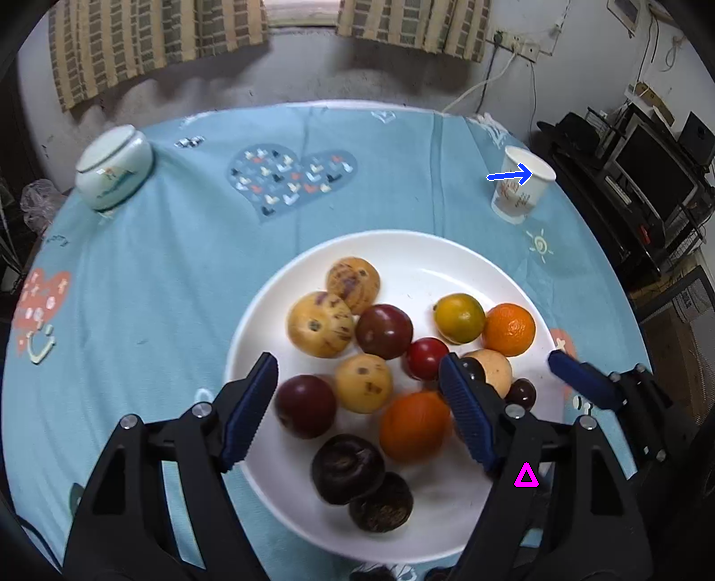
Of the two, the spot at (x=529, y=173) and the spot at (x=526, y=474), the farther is the spot at (x=529, y=173).
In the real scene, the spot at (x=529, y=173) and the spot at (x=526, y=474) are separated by 30.4 cm, point to point.
